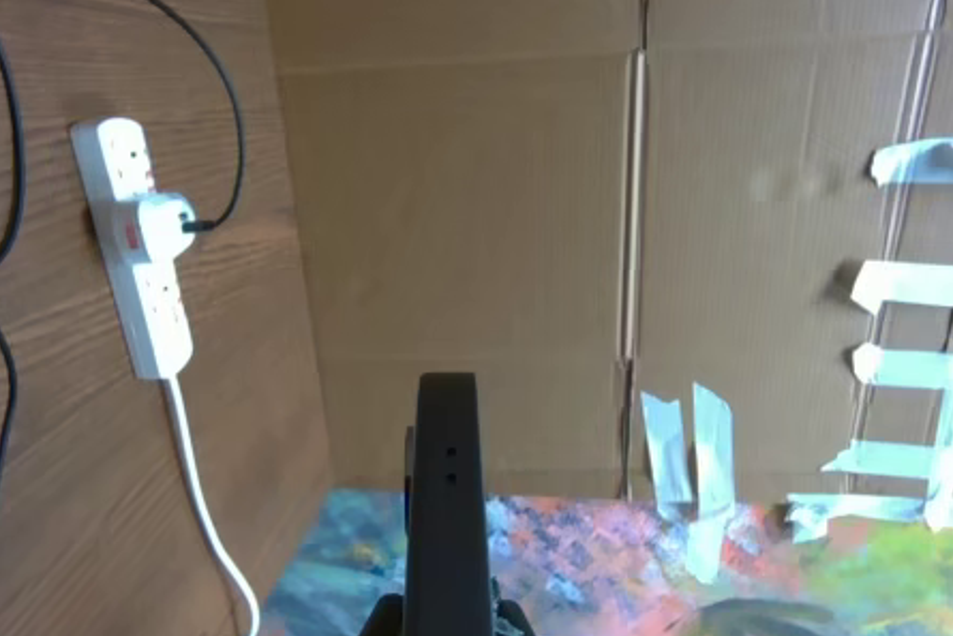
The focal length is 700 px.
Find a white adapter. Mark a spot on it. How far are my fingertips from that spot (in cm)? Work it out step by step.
Where the fingertips would meet: pixel (451, 628), depth: about 9.5 cm
White adapter: pixel (140, 217), depth: about 51.3 cm
Ahead = object depth - fingertip depth = 51.3 - 9.5 = 41.8 cm
Right of the fingertips: about -23.4 cm
Down from the fingertips: about -15.6 cm
Distance = sqrt(ahead^2 + right^2 + down^2) = sqrt(41.8^2 + (-23.4)^2 + (-15.6)^2) = 50.4 cm
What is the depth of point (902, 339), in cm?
88.7
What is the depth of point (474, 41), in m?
0.824
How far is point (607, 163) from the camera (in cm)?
85.3
